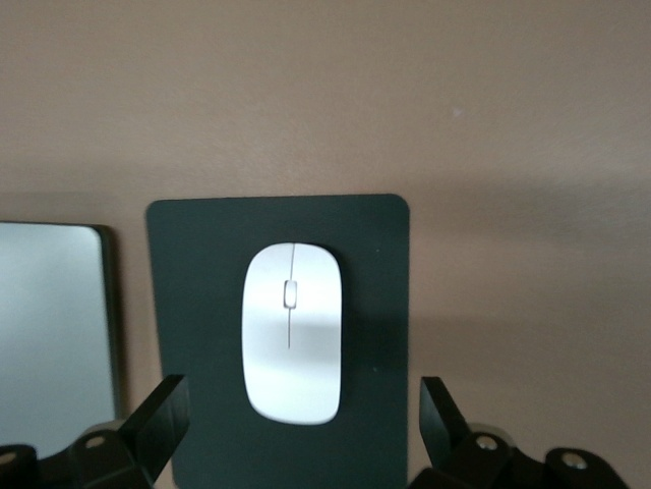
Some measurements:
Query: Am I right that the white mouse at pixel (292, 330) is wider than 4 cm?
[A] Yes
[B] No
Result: [A]
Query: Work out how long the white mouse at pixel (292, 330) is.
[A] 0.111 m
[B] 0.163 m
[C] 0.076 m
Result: [A]
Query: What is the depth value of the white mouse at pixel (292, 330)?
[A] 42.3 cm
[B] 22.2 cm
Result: [B]
